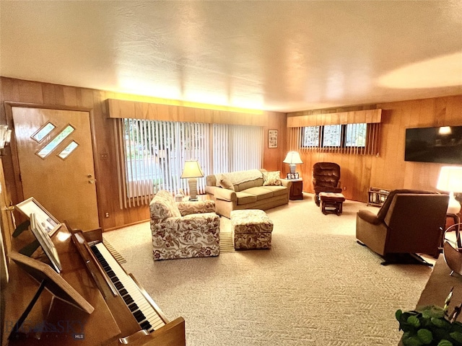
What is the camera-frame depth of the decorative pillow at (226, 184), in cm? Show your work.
Edges: (219, 180), (234, 188)
Actual size across the view ~ 33.9 cm
Size in the image = sqrt((234 - 219)**2 + (188 - 180)**2) = 17 px
Focal length ~ 230 px
Distance from the camera = focal length * actual size / size in the image = 230 * 33.9 / 17 = 458.6 cm
